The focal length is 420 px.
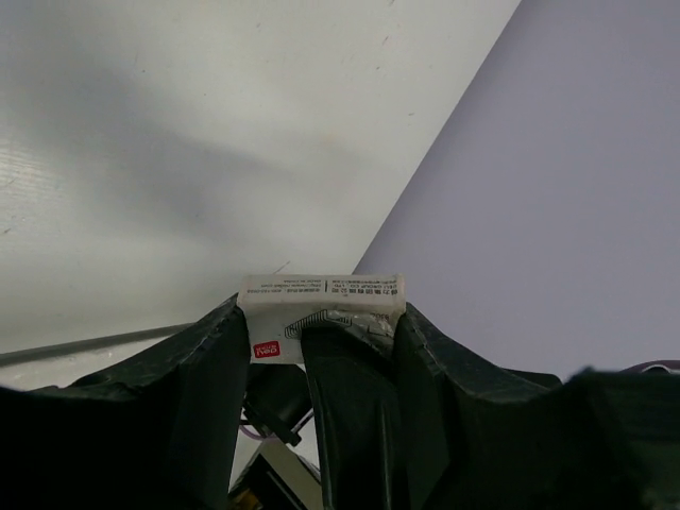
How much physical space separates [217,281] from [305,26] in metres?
0.27

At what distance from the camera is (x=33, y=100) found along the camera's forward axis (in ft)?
0.77

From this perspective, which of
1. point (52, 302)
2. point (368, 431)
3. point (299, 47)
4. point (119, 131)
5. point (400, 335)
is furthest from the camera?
point (299, 47)

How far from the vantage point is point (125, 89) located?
0.27 metres

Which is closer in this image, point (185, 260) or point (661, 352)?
point (185, 260)

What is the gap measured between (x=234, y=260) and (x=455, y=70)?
0.41 m

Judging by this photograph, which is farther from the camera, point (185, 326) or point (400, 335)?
point (185, 326)

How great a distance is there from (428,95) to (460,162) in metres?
0.17

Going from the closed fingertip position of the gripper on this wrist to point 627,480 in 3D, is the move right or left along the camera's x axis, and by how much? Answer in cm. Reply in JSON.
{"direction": "right", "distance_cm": 2.7}

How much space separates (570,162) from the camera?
63.2 cm

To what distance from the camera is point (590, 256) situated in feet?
2.04

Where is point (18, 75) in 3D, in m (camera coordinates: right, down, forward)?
(-0.173, -0.098, 0.222)

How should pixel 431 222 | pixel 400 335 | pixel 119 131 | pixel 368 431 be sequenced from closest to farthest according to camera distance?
pixel 400 335 < pixel 368 431 < pixel 119 131 < pixel 431 222

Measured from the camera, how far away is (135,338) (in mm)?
418

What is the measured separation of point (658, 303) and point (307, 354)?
0.65 metres

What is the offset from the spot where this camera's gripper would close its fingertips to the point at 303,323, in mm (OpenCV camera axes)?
(-6, 4, -16)

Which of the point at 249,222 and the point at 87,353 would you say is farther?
the point at 249,222

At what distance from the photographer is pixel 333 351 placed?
0.431 feet

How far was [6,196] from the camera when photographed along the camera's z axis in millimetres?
253

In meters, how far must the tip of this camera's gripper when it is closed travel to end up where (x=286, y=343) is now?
0.02

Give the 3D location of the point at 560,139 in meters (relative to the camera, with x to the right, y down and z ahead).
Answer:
(0.339, -0.184, 0.637)

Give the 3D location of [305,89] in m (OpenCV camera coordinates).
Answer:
(-0.032, -0.159, 0.391)

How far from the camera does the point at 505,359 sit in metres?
0.68

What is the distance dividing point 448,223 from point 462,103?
0.20 m

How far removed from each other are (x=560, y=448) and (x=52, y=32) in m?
0.29

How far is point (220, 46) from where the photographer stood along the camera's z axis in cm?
30.0

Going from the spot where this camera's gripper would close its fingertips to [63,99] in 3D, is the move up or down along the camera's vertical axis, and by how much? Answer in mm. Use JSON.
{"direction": "up", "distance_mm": 111}
